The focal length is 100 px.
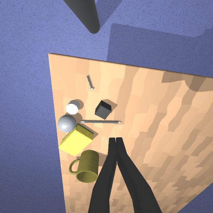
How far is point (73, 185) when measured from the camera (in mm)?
569

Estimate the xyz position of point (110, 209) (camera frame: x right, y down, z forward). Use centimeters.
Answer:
(2.5, 71.2, 72.0)

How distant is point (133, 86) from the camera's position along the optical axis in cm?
30.5

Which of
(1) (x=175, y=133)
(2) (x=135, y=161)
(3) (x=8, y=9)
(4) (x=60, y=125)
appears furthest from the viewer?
(3) (x=8, y=9)

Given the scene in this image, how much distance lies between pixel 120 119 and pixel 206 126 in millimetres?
319

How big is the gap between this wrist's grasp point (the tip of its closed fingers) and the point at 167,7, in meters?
0.98

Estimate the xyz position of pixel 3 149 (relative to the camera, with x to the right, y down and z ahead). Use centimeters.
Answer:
(-132.3, 55.6, 132.2)

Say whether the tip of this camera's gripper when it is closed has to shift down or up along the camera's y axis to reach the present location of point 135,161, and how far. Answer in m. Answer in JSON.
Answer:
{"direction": "down", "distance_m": 0.202}

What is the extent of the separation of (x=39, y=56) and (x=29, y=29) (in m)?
0.17

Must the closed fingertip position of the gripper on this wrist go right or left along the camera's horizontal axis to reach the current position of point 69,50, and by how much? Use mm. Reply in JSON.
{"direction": "left", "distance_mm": 301}

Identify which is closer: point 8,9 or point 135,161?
point 135,161

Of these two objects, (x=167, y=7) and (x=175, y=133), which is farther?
(x=167, y=7)

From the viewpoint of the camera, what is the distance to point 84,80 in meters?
0.30

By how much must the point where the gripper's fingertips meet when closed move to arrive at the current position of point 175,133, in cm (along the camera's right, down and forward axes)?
(24.9, 5.5, 25.9)

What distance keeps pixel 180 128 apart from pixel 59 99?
0.44 metres

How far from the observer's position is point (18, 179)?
1.66 meters

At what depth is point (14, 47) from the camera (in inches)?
31.01

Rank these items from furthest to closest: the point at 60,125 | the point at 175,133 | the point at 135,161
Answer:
1. the point at 135,161
2. the point at 175,133
3. the point at 60,125

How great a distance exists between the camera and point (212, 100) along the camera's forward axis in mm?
329

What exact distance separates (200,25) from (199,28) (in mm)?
20

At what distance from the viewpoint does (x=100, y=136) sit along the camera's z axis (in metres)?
0.40

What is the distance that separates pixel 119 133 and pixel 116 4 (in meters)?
0.82

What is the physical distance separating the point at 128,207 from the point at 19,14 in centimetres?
151.0

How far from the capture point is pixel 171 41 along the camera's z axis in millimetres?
778

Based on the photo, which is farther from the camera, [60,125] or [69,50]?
[69,50]

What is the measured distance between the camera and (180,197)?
0.65m

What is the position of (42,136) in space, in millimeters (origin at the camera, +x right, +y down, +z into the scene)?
(-752, 361, 1222)
